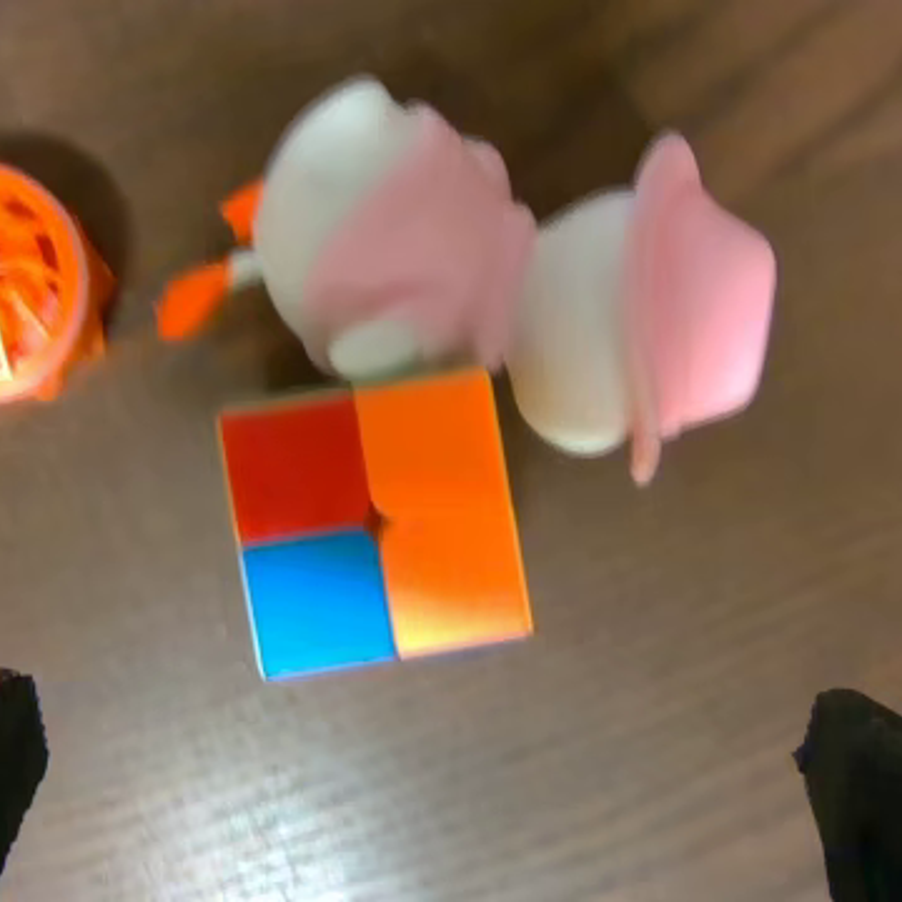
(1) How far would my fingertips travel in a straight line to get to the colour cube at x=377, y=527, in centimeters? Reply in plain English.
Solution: Measured from the fingertips, the colour cube at x=377, y=527 is 5.5 cm away.
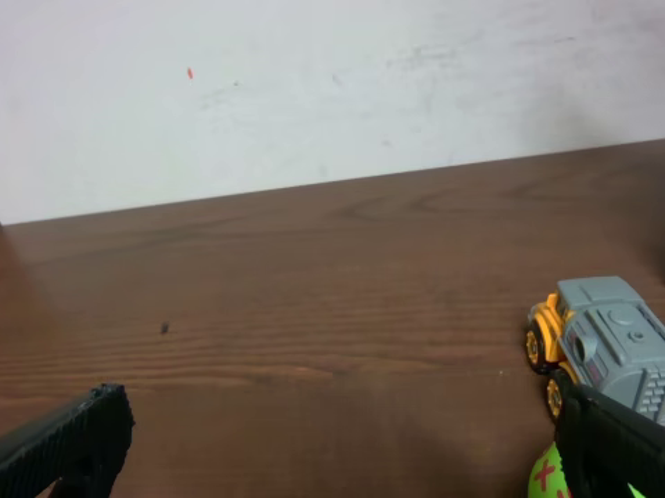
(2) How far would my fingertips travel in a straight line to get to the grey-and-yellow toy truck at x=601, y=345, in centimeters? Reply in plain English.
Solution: Measured from the fingertips, the grey-and-yellow toy truck at x=601, y=345 is 18.9 cm away.
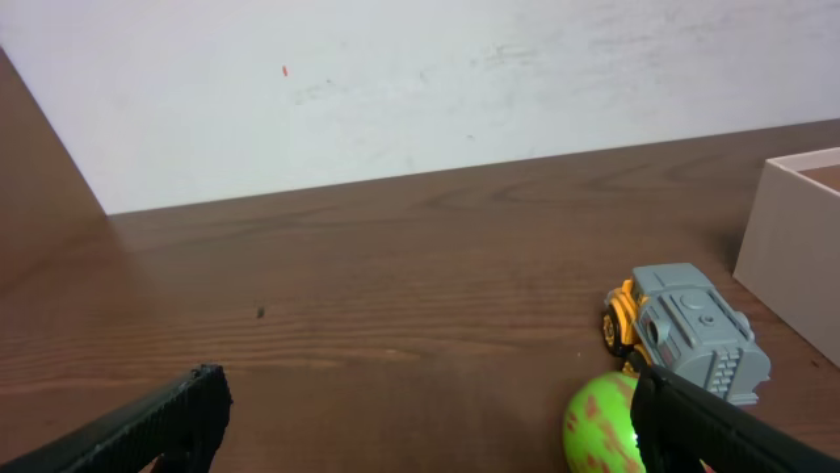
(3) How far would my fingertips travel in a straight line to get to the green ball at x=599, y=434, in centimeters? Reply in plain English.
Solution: Measured from the fingertips, the green ball at x=599, y=434 is 14.6 cm away.
